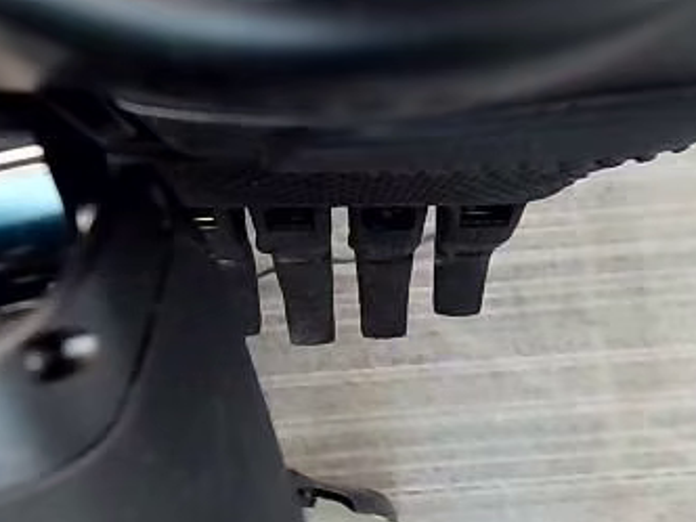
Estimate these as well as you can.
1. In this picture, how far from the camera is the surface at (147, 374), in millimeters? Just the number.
54
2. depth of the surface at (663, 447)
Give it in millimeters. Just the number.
612
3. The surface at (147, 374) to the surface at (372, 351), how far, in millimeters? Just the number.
608
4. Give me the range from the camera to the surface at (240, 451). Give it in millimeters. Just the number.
65
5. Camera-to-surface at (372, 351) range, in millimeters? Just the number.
655
